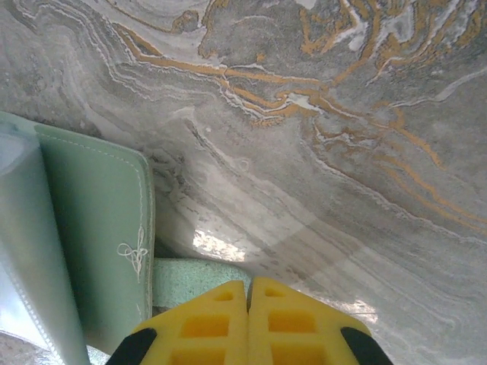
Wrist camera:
(1) tcp to the pale green card holder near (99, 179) along the approach axis, how far
Solution: 0.9 in
(2) Does the end effector need a leftward or rightward shift to align with the pale green card holder?
Solution: left
